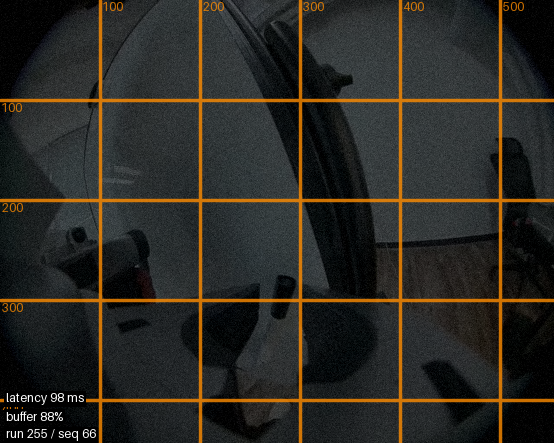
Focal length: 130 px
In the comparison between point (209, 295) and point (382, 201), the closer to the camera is point (209, 295).
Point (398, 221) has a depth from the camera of 120.1 centimeters.
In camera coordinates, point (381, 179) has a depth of 105.6 centimeters.
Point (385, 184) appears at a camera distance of 106.5 centimeters.
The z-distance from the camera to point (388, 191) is 108.9 centimeters.
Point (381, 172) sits 102.3 centimeters from the camera.
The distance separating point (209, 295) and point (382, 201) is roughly 160.1 centimeters.
